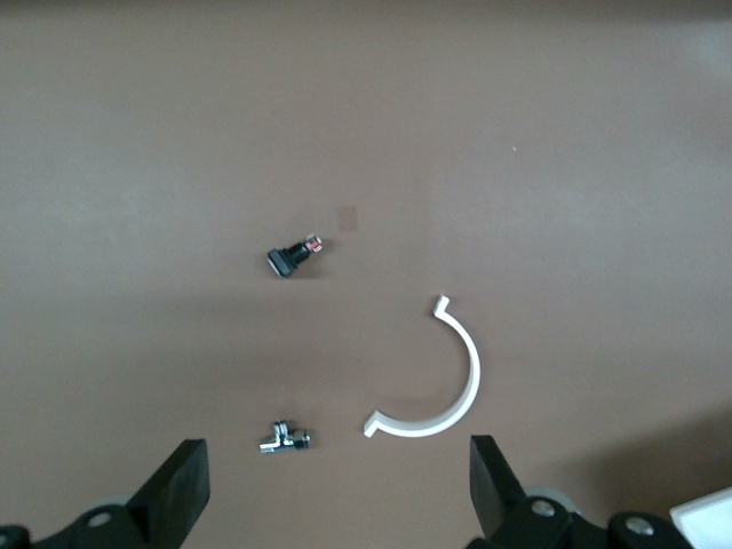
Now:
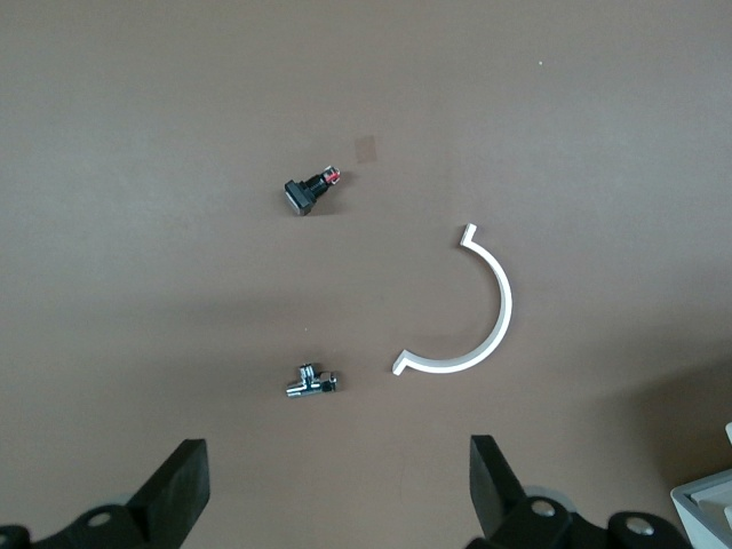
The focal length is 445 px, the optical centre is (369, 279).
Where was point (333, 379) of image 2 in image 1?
[306, 437]
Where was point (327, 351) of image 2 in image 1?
[302, 409]
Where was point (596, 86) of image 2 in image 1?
[565, 173]
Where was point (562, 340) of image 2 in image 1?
[527, 408]
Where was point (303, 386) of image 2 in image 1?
[276, 442]
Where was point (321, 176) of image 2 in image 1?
[304, 245]
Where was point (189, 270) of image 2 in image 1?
[171, 325]
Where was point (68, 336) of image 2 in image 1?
[45, 383]
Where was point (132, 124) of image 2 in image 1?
[123, 182]
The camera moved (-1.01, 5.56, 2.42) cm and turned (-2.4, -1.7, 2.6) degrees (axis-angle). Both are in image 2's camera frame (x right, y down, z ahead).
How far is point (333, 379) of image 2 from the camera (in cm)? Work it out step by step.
Match in image 1: (306, 437)
Lens distortion: small
With the camera's turn undone = (306, 437) rotated by (2.4, 1.7, -2.6) degrees = (327, 418)
Parallax in y = 418 - 379 = 39 px
Pixels from centre = 418 - 279 = 139 px
Depth = (focal length · move down - pixels from centre · move ahead) / parallax = (445 · 5.56 - 139 · 2.42) / 39 = (2474.2 - 336.38) / 39 = 2137.82 / 39 = 54.8 cm
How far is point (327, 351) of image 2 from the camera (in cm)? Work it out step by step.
Match in image 1: (302, 409)
Lens distortion: small
With the camera's turn undone = (302, 409) rotated by (2.4, 1.7, -2.6) degrees = (322, 391)
Parallax in y = 391 - 351 = 40 px
Pixels from centre = 391 - 279 = 112 px
Depth = (focal length · move down - pixels from centre · move ahead) / parallax = (445 · 5.56 - 112 · 2.42) / 40 = (2474.2 - 271.04) / 40 = 2203.16 / 40 = 55.1 cm
